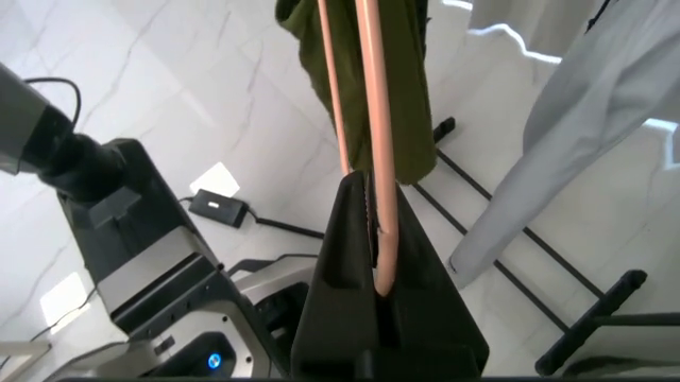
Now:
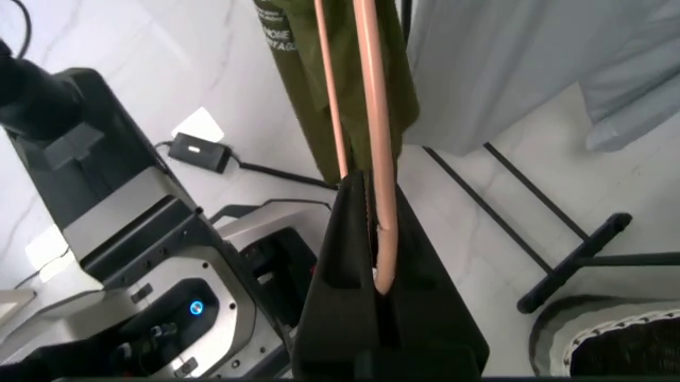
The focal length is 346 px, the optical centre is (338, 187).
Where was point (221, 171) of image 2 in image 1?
[238, 226]
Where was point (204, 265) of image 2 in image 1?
[224, 319]
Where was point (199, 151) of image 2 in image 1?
[218, 206]
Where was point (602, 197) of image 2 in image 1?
[614, 254]
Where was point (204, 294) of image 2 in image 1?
[222, 347]
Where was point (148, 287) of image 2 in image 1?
[170, 339]
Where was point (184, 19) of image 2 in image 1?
[210, 87]
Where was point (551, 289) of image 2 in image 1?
[570, 349]
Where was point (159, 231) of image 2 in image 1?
[184, 286]
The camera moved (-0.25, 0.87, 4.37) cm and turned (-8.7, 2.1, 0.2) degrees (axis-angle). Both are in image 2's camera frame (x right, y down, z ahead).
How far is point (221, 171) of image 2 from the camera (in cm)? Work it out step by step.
Same point in image 1: (238, 226)
Lens distortion: small
Without the rotation = (238, 226) rotated by (8.7, -2.1, -0.2) degrees = (225, 174)
Shift in x = 225 − 221 = 4 px, too small to triangulate
Estimated depth ≈ 116.9 cm
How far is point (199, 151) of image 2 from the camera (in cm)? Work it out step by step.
Same point in image 1: (218, 206)
Lens distortion: small
Without the rotation = (218, 206) rotated by (8.7, -2.1, -0.2) degrees = (203, 154)
Shift in x = 203 − 199 = 4 px, too small to triangulate
Estimated depth ≈ 116.4 cm
